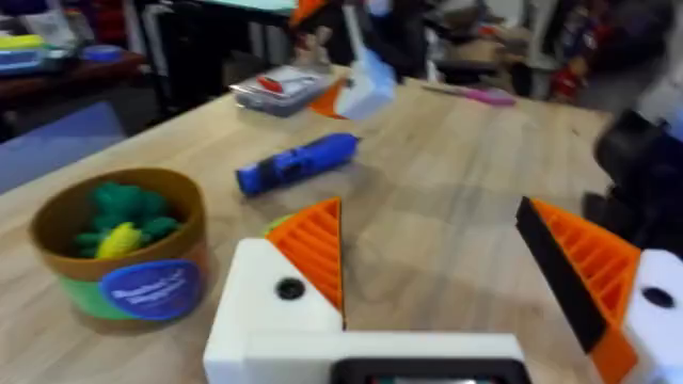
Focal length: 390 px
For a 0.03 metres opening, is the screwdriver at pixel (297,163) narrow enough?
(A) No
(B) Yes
A

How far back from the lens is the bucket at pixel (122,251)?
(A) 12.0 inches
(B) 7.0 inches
A

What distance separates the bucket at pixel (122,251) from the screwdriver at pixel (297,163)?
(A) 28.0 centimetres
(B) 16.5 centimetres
A

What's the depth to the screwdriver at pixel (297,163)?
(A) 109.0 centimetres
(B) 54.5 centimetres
B

